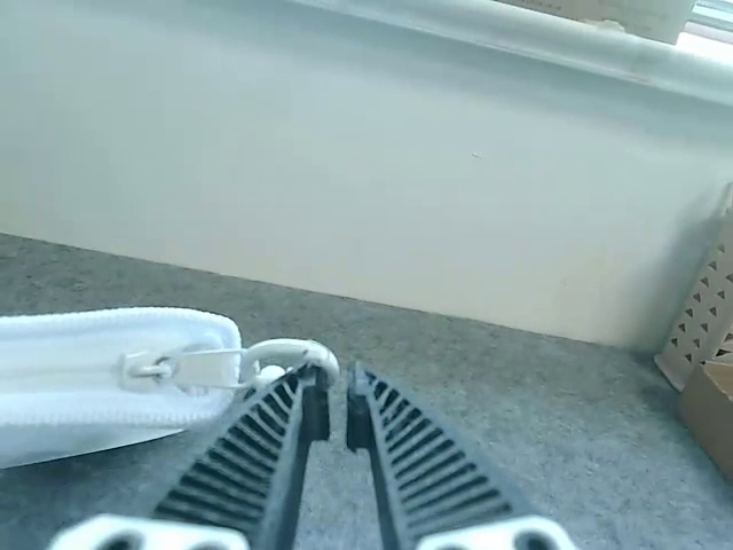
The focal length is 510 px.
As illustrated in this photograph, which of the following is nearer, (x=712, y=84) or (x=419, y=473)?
(x=419, y=473)

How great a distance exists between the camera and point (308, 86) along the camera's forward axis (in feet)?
1.418

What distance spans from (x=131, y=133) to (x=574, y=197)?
0.399 meters

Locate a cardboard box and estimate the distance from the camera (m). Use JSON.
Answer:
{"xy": [710, 408], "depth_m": 0.432}

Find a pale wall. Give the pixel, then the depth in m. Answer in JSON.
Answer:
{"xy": [344, 149], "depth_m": 0.453}

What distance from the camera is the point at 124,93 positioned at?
434 mm

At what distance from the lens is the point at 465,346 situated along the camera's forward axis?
0.481m

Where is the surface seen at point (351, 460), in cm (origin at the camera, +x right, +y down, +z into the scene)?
(-1.8, 11.5, 32.3)

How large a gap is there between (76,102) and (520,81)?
37.4 cm

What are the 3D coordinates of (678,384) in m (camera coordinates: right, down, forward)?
(0.287, 0.105, 0.499)

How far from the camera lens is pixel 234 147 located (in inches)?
17.82

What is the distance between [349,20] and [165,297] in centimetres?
27.6

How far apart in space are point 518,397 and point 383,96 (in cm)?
27.4

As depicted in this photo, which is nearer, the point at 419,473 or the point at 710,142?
the point at 419,473

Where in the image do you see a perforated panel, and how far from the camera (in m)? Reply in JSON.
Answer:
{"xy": [701, 308], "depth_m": 0.499}

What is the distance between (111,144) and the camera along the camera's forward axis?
45.2 centimetres

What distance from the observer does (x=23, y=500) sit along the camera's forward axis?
0.266m

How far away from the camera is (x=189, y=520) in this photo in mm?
78

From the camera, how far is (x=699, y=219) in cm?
49.1

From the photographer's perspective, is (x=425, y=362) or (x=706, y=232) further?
(x=706, y=232)
